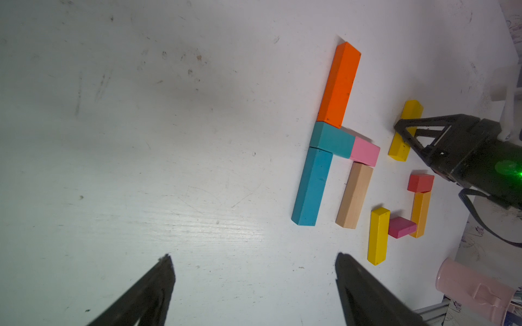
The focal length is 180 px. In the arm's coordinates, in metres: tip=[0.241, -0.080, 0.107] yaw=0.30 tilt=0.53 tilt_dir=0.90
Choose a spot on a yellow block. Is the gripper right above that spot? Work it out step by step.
Yellow block: at (398, 148)
Going straight down, the gripper lands at: (215, 197)
Error right in the picture ≈ 0.297 m
Error up in the picture ≈ 0.031 m
Picture right, in the arm's axes = (cos(yaw), sin(yaw)) = (cos(0.30), sin(0.30)) = (0.955, 0.296)
Picture up, in the arm's axes = (-sin(yaw), cos(yaw)) = (-0.296, 0.955)
Move = error right · picture right + error up · picture up = 0.297 · (0.955, 0.296) + 0.031 · (-0.296, 0.955) = (0.274, 0.118) m
Goal = tip + move = (0.241, -0.080) + (0.274, 0.118) = (0.515, 0.038) m
Distance to move = √(0.274² + 0.118²) = 0.298 m
Lined up (within 0.02 m)? 0.298 ≥ 0.02, so no
